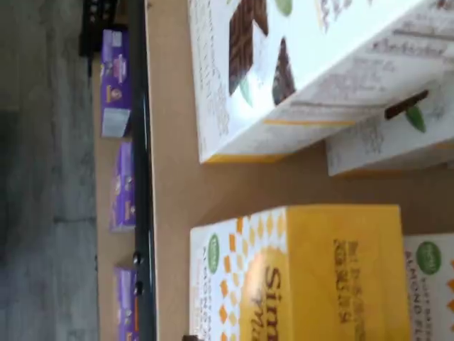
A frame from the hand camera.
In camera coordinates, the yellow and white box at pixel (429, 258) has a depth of 251 millimeters.
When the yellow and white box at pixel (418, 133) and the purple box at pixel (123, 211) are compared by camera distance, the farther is the purple box.
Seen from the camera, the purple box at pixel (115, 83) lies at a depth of 730 millimeters.
